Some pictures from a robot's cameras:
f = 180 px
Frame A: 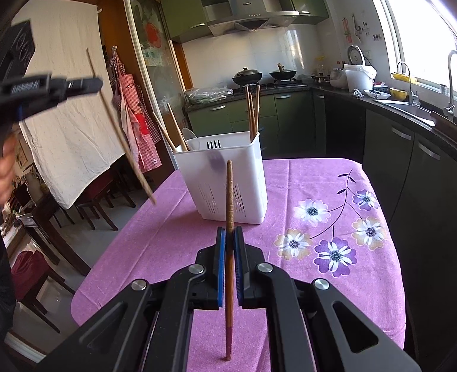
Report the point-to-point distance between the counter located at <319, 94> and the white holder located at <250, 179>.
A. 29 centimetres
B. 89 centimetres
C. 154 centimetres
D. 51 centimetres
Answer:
C
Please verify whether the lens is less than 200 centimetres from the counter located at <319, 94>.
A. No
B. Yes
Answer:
B
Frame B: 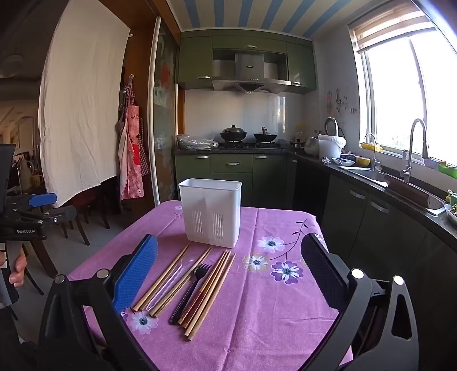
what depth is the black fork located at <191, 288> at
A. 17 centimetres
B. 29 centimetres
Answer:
B
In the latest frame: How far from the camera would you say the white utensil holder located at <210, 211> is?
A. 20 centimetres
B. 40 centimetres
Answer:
B
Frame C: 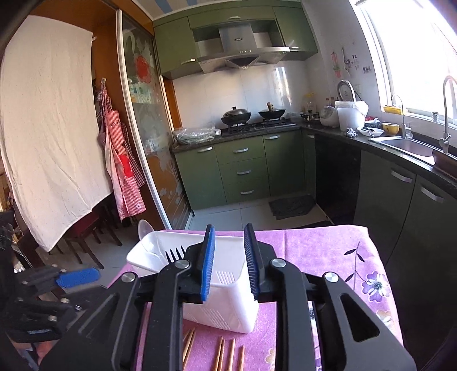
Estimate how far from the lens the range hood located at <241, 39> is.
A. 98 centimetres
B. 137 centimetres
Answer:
B
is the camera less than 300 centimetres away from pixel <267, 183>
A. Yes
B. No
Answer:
A
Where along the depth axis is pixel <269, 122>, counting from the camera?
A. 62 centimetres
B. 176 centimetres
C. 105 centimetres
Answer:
B
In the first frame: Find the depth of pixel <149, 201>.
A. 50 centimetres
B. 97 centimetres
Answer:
A
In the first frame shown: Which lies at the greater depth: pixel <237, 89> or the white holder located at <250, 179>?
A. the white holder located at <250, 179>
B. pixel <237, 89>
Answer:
B
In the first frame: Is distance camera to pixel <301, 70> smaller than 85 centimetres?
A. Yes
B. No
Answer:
B
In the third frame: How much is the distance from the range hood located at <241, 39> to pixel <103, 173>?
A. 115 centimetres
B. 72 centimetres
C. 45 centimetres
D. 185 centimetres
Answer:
D
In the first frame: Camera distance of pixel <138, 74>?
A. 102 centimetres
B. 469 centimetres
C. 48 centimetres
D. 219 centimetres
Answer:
A
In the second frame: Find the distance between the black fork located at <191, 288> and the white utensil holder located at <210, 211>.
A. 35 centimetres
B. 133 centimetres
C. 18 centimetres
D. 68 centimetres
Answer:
C
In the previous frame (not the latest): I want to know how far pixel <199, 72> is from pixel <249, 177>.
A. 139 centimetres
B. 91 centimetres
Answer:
A
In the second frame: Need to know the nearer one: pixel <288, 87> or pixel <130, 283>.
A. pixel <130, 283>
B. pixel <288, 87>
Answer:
A
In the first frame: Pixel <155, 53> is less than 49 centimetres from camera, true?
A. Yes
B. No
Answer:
B
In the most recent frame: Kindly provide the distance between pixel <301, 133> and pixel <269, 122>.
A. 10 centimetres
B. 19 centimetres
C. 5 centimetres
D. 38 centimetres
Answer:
D
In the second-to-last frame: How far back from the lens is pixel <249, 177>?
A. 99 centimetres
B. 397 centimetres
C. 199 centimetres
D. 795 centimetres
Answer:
C
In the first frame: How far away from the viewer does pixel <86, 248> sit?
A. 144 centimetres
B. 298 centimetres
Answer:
A
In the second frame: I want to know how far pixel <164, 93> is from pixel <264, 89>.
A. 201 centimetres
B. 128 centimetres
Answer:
B
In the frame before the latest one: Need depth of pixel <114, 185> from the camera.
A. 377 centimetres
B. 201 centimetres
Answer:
B
